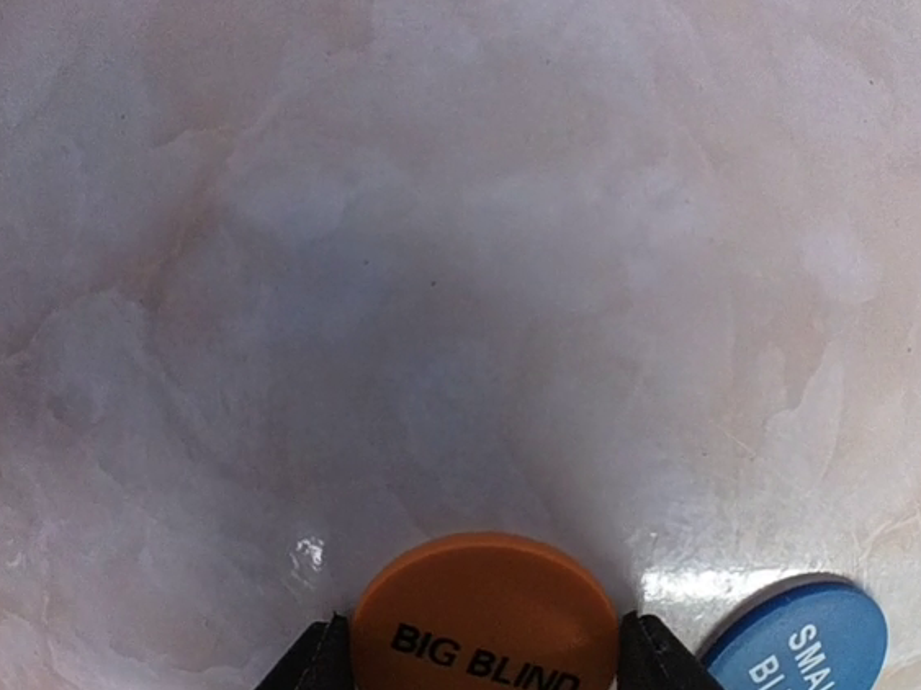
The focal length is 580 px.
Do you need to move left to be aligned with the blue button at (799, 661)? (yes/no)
No
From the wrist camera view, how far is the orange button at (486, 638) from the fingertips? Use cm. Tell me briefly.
The gap from the gripper tips to the orange button at (486, 638) is around 0.6 cm.
